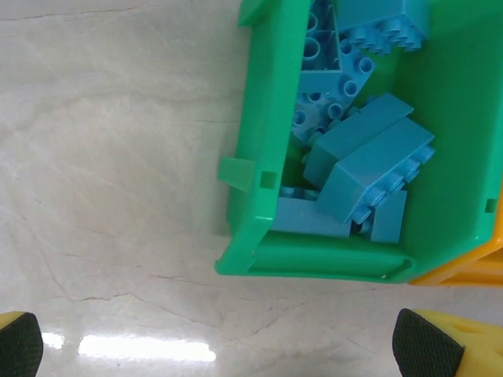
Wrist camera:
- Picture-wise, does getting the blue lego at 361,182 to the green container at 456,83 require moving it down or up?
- Up
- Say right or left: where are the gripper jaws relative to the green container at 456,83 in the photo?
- Left
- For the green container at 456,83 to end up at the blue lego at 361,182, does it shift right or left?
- Left
